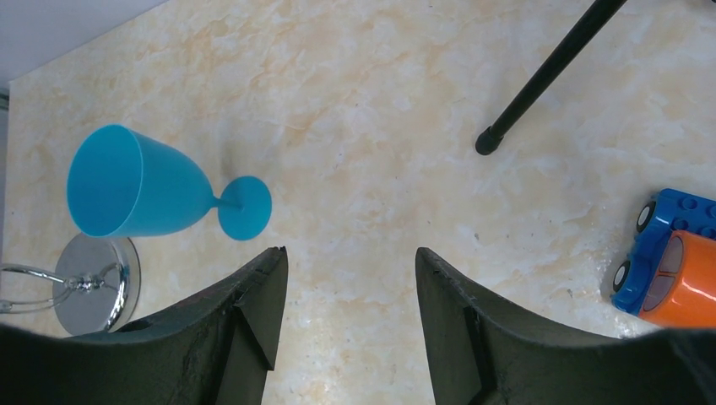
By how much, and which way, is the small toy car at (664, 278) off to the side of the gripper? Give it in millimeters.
196 right
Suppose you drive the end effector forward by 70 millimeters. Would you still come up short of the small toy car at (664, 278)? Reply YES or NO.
NO
